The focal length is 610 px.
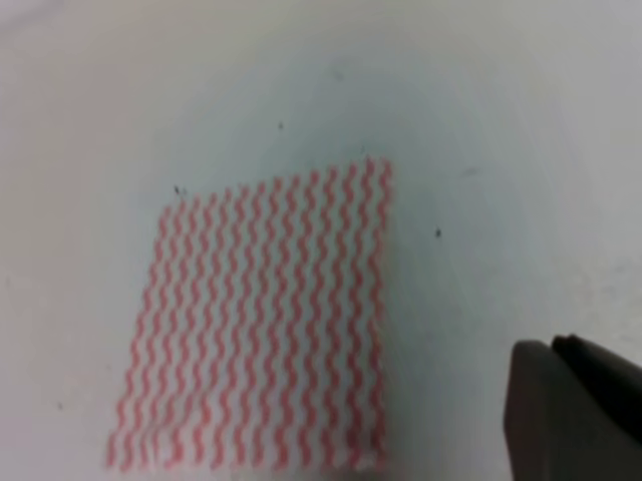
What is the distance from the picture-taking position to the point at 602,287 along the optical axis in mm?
299

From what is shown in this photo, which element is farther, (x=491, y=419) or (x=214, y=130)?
(x=214, y=130)

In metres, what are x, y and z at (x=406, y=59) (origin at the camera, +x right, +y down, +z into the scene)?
(0.066, -0.135, 0.417)

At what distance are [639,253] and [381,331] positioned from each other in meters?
0.134

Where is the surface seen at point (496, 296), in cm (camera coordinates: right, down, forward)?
(9.8, 2.0, 32.0)

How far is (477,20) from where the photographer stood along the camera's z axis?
40.4cm

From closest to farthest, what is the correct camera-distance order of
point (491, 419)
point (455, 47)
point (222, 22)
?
point (491, 419)
point (455, 47)
point (222, 22)

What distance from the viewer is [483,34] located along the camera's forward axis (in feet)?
1.305

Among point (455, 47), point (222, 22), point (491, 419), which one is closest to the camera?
point (491, 419)

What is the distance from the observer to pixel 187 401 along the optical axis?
14.88 inches

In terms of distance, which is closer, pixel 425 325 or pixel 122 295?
pixel 425 325

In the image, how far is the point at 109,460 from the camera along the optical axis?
38.7cm

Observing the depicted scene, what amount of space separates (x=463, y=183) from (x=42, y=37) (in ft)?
1.700

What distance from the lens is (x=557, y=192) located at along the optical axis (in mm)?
330

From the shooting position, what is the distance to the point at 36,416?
43.1cm

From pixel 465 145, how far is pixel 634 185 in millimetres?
95

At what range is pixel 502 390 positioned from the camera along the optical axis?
0.299 metres

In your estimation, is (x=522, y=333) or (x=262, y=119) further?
(x=262, y=119)

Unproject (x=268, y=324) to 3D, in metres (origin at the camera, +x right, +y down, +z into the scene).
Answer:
(-0.025, 0.040, 0.375)

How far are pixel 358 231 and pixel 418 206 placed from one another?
39 millimetres

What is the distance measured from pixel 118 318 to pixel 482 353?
253 mm

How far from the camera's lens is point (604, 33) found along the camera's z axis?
1.177 ft

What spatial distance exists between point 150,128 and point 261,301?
0.686 feet
